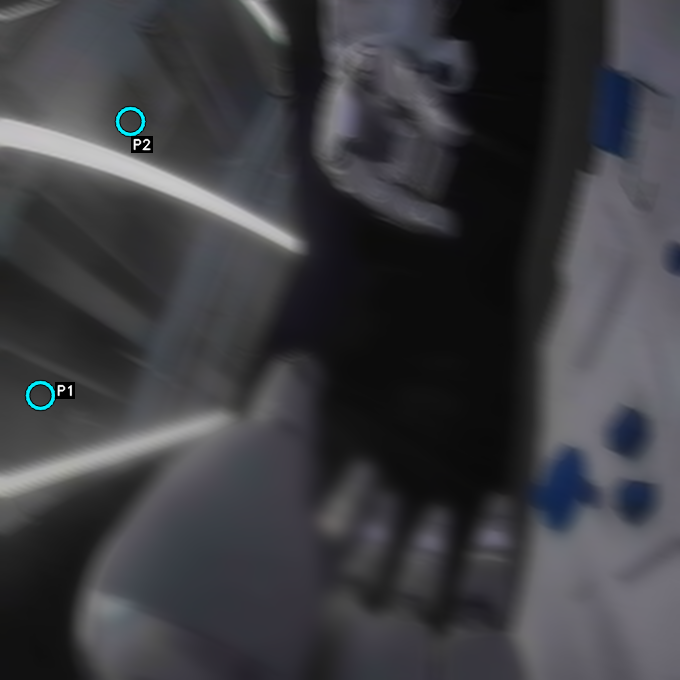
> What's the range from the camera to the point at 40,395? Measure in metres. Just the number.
1.58
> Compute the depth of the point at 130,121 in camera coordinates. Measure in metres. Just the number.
1.97
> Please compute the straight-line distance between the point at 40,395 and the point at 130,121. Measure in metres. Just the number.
1.89
